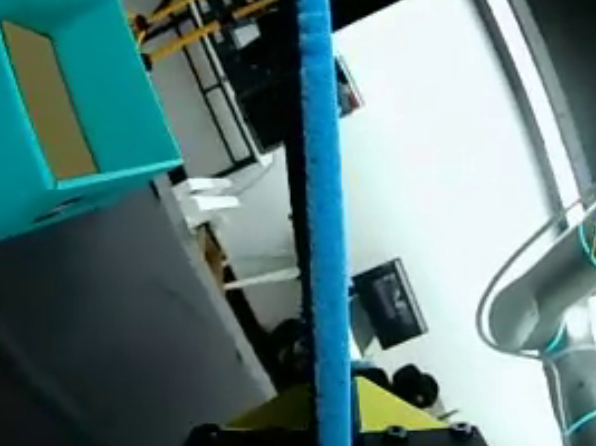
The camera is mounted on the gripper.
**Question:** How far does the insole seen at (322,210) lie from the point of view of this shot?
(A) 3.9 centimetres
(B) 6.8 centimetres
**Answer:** B

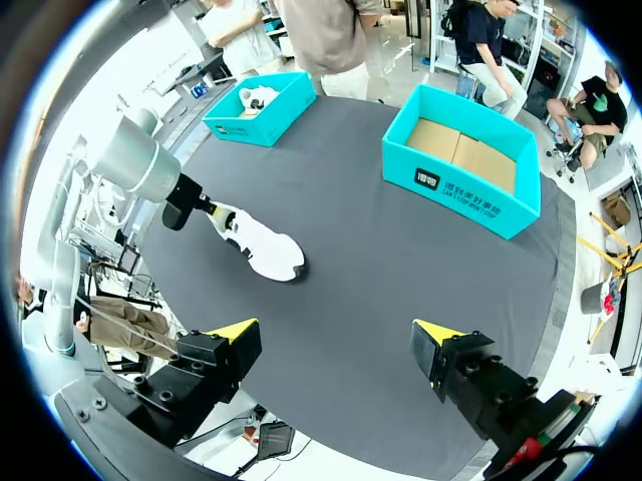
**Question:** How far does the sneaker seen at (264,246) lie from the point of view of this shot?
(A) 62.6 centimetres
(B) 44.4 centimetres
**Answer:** B

